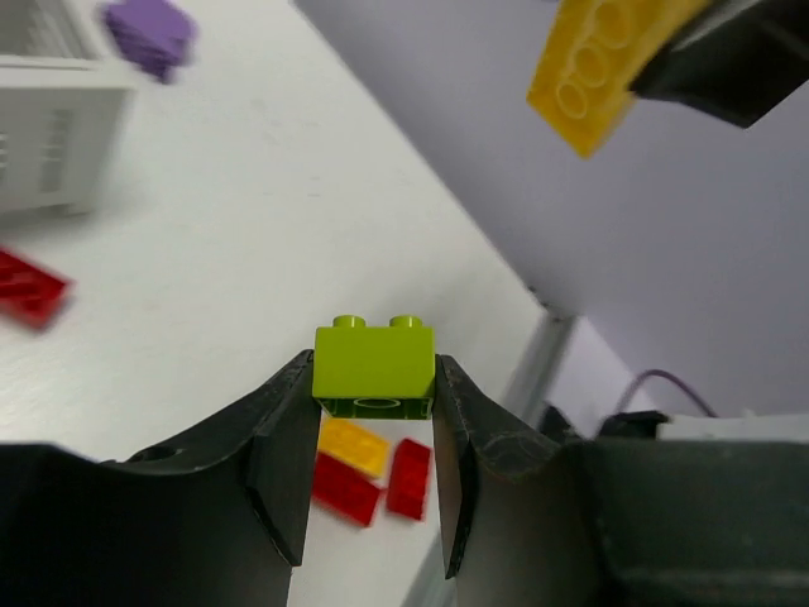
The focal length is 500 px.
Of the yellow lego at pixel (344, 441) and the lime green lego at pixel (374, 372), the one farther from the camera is the yellow lego.
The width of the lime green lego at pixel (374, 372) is 3 centimeters.
